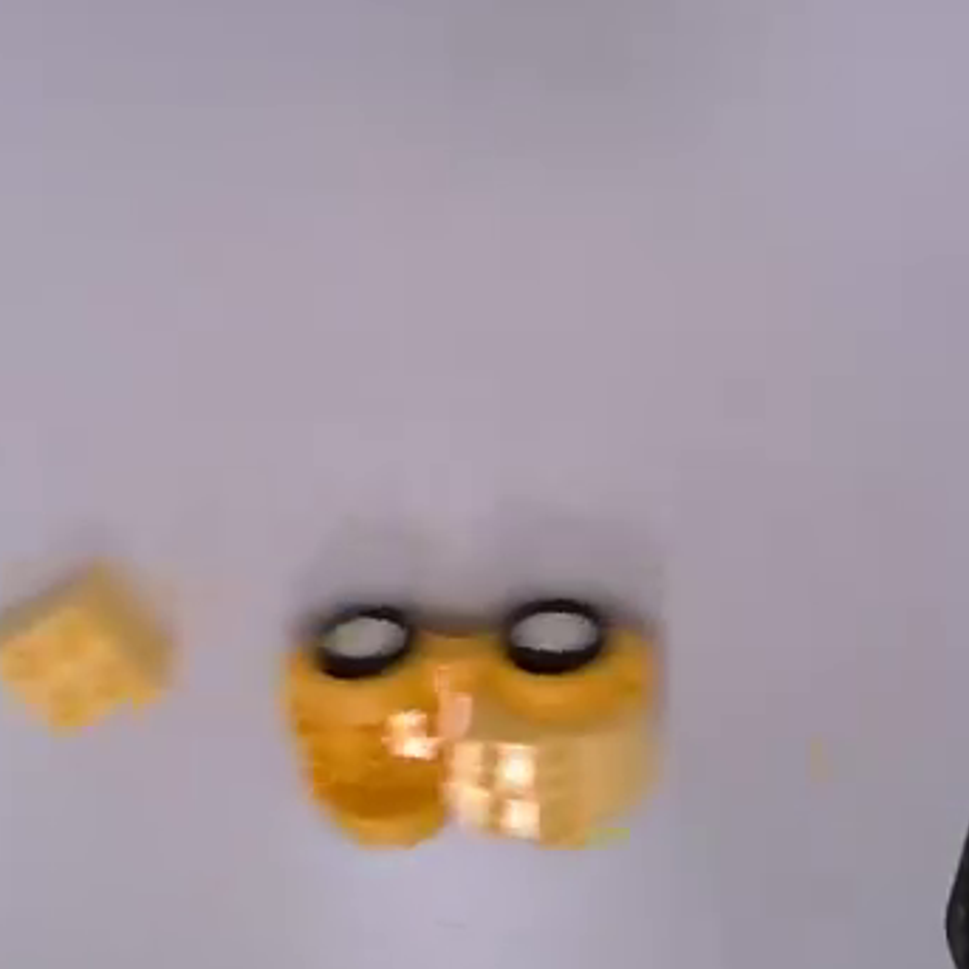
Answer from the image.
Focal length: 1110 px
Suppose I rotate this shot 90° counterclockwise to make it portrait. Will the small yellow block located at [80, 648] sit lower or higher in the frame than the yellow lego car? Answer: Lower.
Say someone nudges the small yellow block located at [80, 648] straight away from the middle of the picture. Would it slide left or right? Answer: Left.
